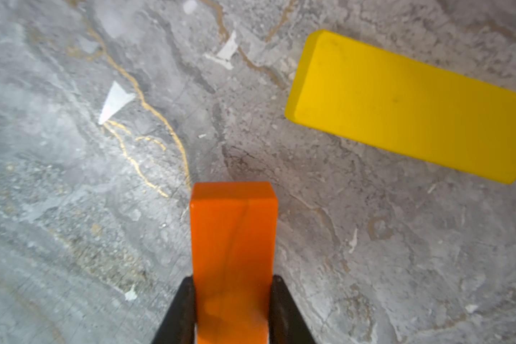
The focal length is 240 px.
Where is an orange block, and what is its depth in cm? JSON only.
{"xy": [232, 208], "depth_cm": 7.7}
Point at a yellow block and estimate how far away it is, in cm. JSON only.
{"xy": [366, 94], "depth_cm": 8.5}
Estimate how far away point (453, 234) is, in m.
0.118
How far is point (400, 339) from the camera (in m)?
0.137
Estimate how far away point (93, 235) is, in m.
0.117
